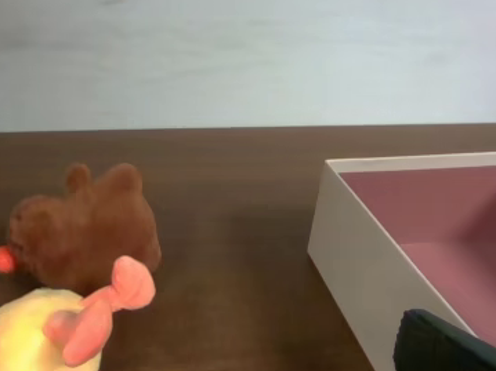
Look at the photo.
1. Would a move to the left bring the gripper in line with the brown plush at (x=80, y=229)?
yes
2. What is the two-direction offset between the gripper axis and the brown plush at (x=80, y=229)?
left by 77 mm, down by 104 mm
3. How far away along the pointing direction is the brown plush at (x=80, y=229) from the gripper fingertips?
roughly 203 mm
